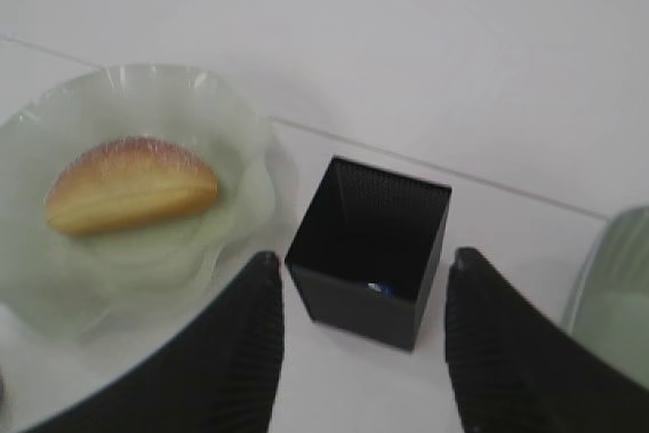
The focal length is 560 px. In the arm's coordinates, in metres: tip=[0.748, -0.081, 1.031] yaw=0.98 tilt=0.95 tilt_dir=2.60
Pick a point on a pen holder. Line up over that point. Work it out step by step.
Pen holder: pixel (368, 249)
Spot straight below the gripper: (380, 401)
Offset right in the image ~ -0.006 m
Offset up in the image ~ 0.097 m
Image right, in the arm's axes = (cos(yaw), sin(yaw)) = (cos(0.98), sin(0.98)) = (0.557, 0.830)
Image up, in the arm's axes = (-sin(yaw), cos(yaw)) = (-0.830, 0.557)
Move = offset right * image right + offset up * image up = -0.006 * (0.557, 0.830) + 0.097 * (-0.830, 0.557) = (-0.084, 0.049) m
New position = tip + move = (0.748, -0.081) + (-0.084, 0.049) = (0.664, -0.032) m
Distance to move = sqrt((-0.084)**2 + 0.049**2) = 0.097 m
Lined up already (within 0.02 m)? 0.097 >= 0.02, so no
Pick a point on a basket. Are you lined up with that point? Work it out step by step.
Basket: pixel (639, 273)
Spot straight below the gripper: (380, 401)
Offset right in the image ~ 0.168 m
Offset up in the image ~ 0.072 m
Image right, in the arm's axes = (cos(yaw), sin(yaw)) = (cos(0.98), sin(0.98)) = (0.557, 0.830)
Image up, in the arm's axes = (-sin(yaw), cos(yaw)) = (-0.830, 0.557)
Move = offset right * image right + offset up * image up = 0.168 * (0.557, 0.830) + 0.072 * (-0.830, 0.557) = (0.034, 0.180) m
New position = tip + move = (0.748, -0.081) + (0.034, 0.180) = (0.782, 0.099) m
Distance to move = sqrt(0.034**2 + 0.180**2) = 0.183 m
Lined up (within 0.02 m)? 0.183 >= 0.02, so no
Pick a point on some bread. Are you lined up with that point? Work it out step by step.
Bread: pixel (127, 183)
Spot straight below the gripper: (380, 401)
Offset right in the image ~ -0.164 m
Offset up in the image ~ 0.131 m
Image right, in the arm's axes = (cos(yaw), sin(yaw)) = (cos(0.98), sin(0.98)) = (0.557, 0.830)
Image up, in the arm's axes = (-sin(yaw), cos(yaw)) = (-0.830, 0.557)
Move = offset right * image right + offset up * image up = -0.164 * (0.557, 0.830) + 0.131 * (-0.830, 0.557) = (-0.200, -0.063) m
New position = tip + move = (0.748, -0.081) + (-0.200, -0.063) = (0.548, -0.144) m
Distance to move = sqrt((-0.200)**2 + (-0.063)**2) = 0.210 m
Lined up (within 0.02 m)? 0.210 >= 0.02, so no
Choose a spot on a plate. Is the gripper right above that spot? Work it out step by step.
Plate: pixel (230, 126)
Spot straight below the gripper: (380, 401)
Offset right in the image ~ -0.111 m
Offset up in the image ~ 0.194 m
Image right, in the arm's axes = (cos(yaw), sin(yaw)) = (cos(0.98), sin(0.98)) = (0.557, 0.830)
Image up, in the arm's axes = (-sin(yaw), cos(yaw)) = (-0.830, 0.557)
Move = offset right * image right + offset up * image up = -0.111 * (0.557, 0.830) + 0.194 * (-0.830, 0.557) = (-0.223, 0.016) m
New position = tip + move = (0.748, -0.081) + (-0.223, 0.016) = (0.525, -0.065) m
Distance to move = sqrt((-0.223)**2 + 0.016**2) = 0.224 m
Lined up (within 0.02 m)? 0.224 >= 0.02, so no
